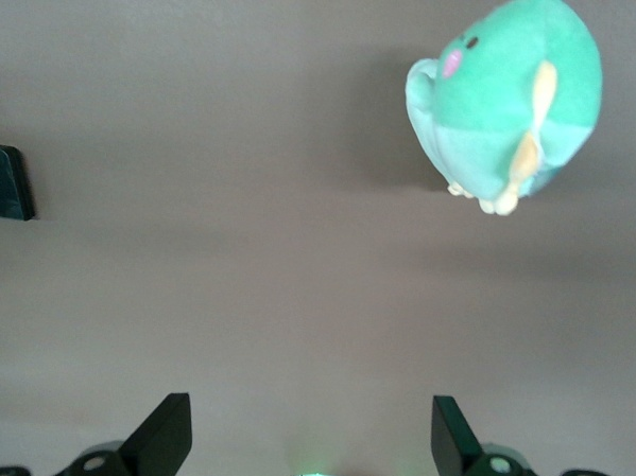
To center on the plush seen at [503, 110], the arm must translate right.
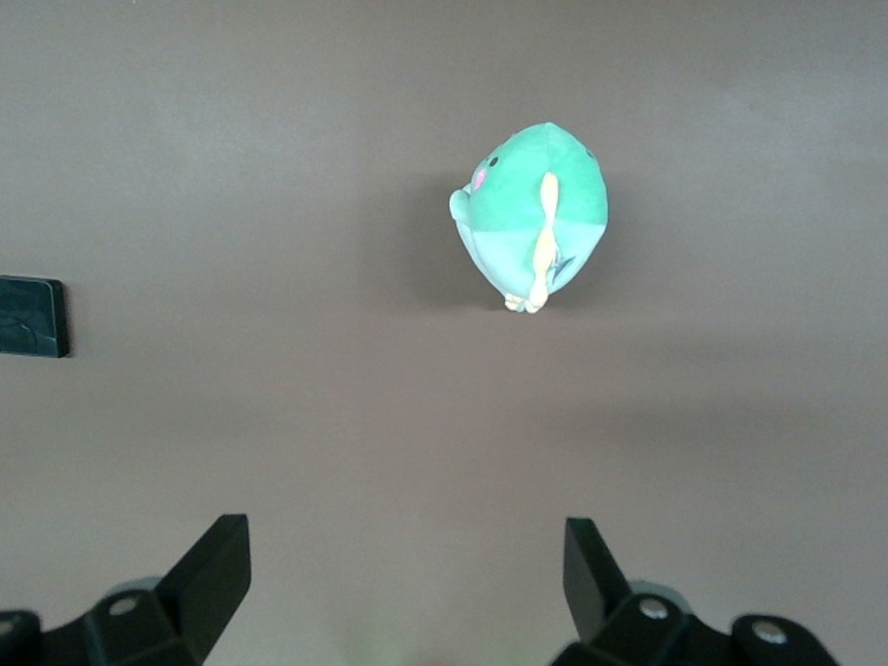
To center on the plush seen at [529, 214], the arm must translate right.
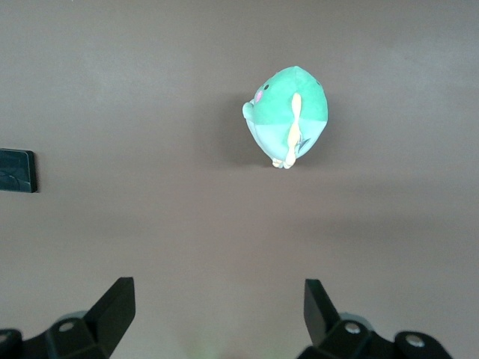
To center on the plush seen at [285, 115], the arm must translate right.
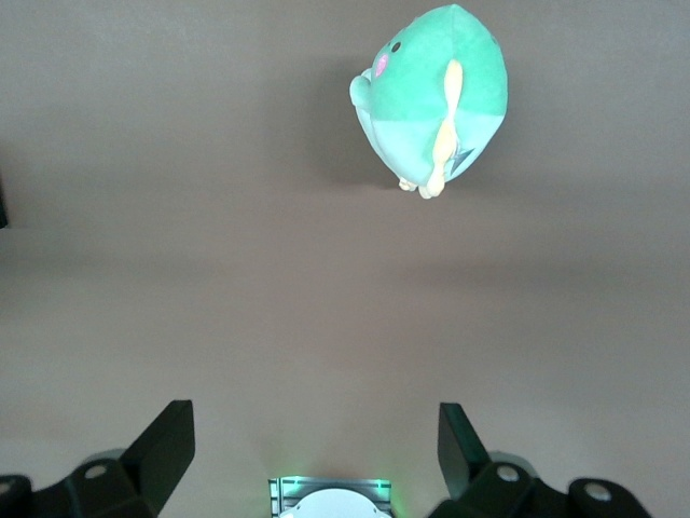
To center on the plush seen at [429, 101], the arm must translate right.
